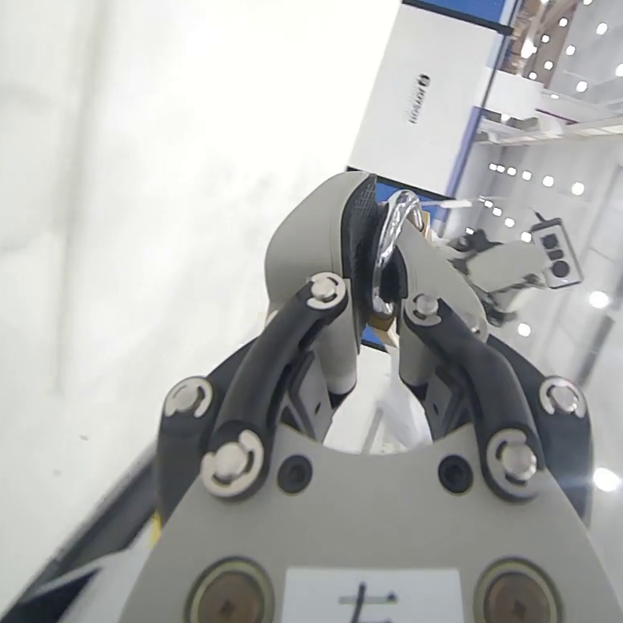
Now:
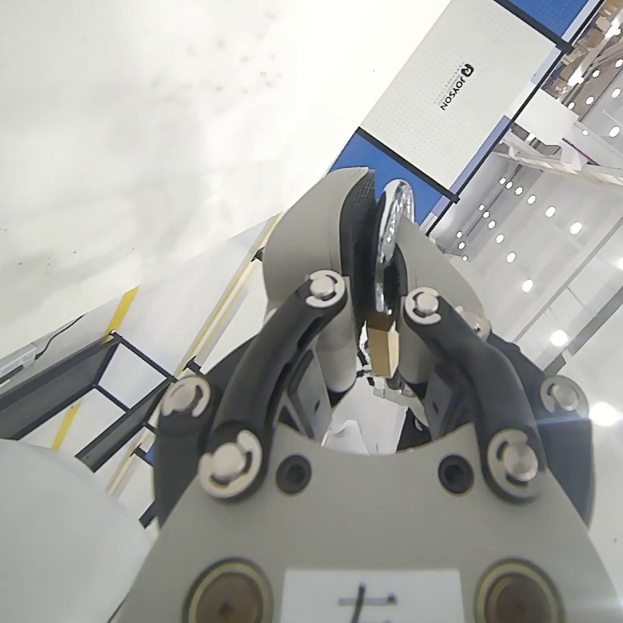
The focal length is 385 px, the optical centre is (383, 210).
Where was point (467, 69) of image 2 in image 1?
[423, 79]
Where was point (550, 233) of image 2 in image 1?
[555, 201]
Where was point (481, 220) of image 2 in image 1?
[485, 210]
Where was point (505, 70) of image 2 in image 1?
[460, 67]
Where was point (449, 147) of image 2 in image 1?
[431, 154]
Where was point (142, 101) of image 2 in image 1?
[194, 238]
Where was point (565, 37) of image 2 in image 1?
[502, 20]
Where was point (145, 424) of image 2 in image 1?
hidden
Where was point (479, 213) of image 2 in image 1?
[481, 205]
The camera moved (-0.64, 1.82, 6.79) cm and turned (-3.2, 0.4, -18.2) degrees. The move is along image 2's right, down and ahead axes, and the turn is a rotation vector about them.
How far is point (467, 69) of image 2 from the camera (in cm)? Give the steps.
In image 1: (423, 79)
Lens distortion: small
Corrected for the turn = (423, 79) rotated by (3.2, -0.4, 18.2) degrees = (464, 74)
Parallax in y = 74 − 69 = 5 px, too small to triangulate
Depth ≈ 301.1 cm
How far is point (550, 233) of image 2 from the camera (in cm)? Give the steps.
In image 1: (555, 201)
Lens distortion: small
Corrected for the turn = (555, 201) rotated by (3.2, -0.4, 18.2) degrees = (549, 233)
Parallax in x = 549 − 550 = -1 px, too small to triangulate
Depth ≈ 1061.2 cm
